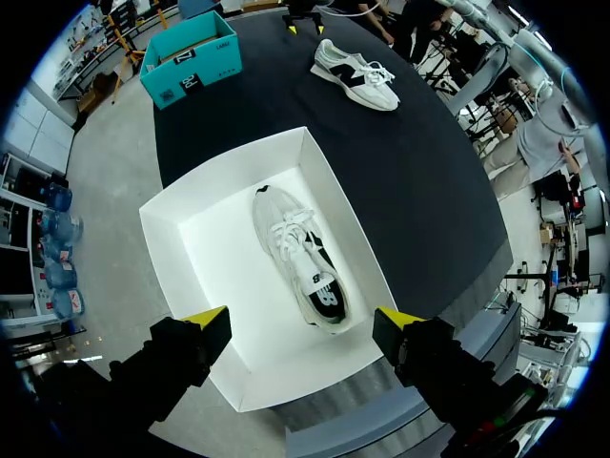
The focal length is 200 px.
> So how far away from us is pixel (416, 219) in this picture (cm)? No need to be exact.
Approximately 44cm.
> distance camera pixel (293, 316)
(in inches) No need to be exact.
Close to 15in.
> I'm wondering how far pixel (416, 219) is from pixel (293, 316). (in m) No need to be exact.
About 0.36m, straight-line.
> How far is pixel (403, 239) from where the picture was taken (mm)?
428mm.
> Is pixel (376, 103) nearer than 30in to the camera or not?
yes
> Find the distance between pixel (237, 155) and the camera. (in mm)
Its depth is about 283mm.
